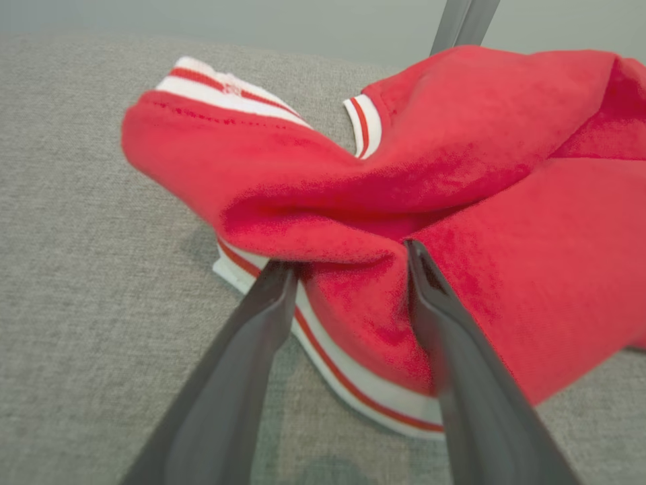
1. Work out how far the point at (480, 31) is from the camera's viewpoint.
46.9 centimeters
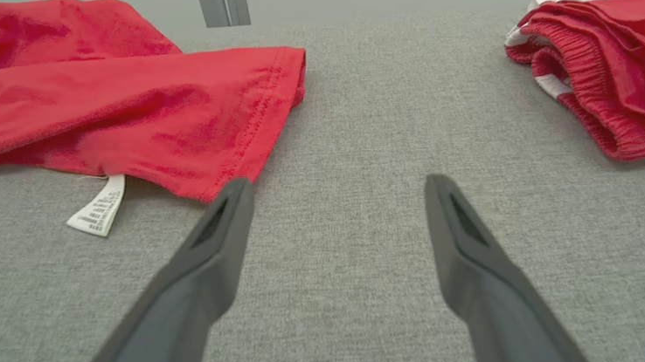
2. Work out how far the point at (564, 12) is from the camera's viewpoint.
24.9 centimeters
